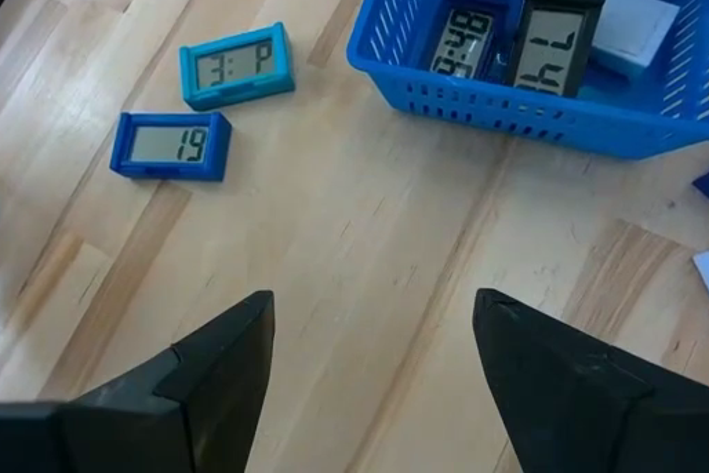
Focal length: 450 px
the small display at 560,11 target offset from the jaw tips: Right 9.3cm, up 8.0cm and forward 13.1cm.
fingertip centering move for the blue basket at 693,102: Right 14.2cm and up 4.2cm.
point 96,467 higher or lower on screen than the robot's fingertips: Lower.
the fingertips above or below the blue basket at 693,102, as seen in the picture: Below.
